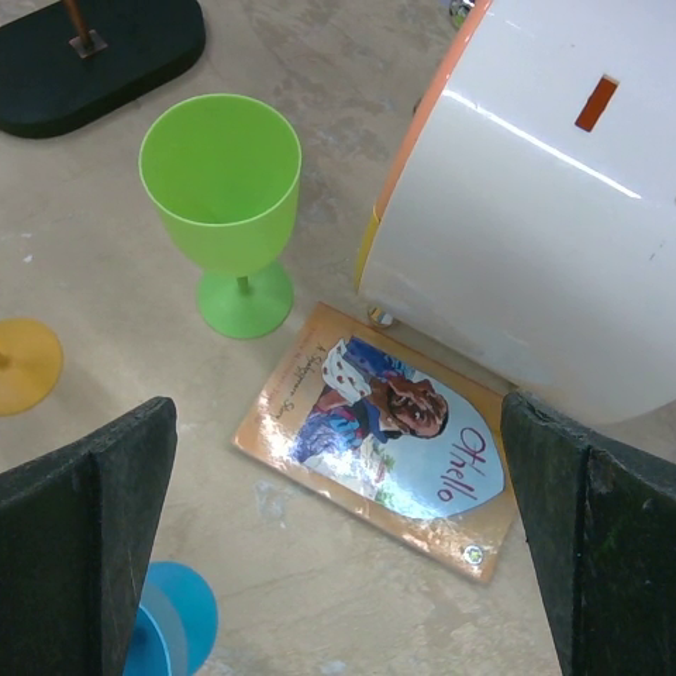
Input: How far is the book in front of your fingers, counting only the gripper's forward direction?
Output: roughly 0.118 meters
Input: how far is the book off the gripper centerline, left or right?
Output: right by 0.041 meters
